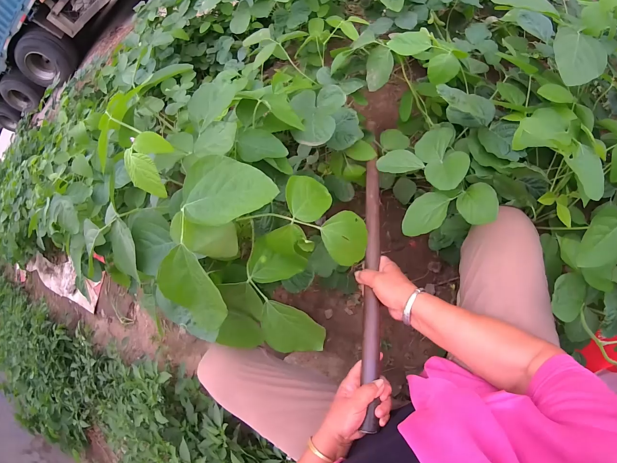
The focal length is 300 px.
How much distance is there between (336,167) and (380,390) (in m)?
0.428

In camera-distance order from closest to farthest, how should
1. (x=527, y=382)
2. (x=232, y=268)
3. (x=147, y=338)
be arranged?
(x=527, y=382)
(x=232, y=268)
(x=147, y=338)

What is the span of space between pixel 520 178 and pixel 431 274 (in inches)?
16.64

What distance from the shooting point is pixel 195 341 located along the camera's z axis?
99.3 centimetres

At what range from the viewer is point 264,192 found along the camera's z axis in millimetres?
301

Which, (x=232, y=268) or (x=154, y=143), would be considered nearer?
(x=154, y=143)

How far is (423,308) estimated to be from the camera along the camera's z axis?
0.354 m

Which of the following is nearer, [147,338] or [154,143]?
[154,143]

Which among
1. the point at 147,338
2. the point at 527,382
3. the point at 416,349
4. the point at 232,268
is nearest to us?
the point at 527,382

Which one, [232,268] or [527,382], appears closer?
[527,382]

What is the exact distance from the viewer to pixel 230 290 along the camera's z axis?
0.380m

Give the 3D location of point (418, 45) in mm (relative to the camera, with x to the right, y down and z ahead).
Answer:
(188, -337, 428)

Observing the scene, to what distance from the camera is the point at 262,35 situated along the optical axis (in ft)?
1.900

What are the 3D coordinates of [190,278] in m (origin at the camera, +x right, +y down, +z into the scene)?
(-0.122, 0.048, 0.286)

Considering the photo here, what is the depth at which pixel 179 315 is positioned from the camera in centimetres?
32.7

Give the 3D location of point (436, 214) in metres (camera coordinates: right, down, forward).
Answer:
(0.171, -0.022, 0.371)

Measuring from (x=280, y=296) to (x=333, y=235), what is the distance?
0.622m

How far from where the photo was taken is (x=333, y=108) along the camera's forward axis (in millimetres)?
490

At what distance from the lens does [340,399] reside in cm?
33.7

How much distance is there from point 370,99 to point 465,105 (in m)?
0.647

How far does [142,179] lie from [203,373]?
1.085ft

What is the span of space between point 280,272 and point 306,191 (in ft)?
0.334

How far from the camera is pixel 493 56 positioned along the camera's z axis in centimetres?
52.3
